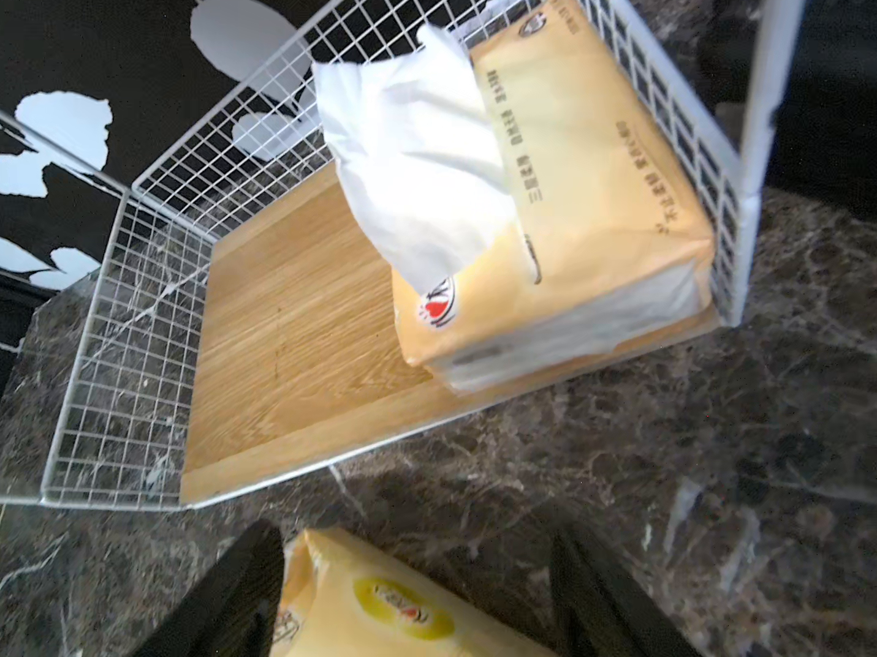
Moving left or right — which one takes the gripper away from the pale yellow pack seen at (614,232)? Left
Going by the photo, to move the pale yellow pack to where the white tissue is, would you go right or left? Left
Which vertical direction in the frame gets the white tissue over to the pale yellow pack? Down
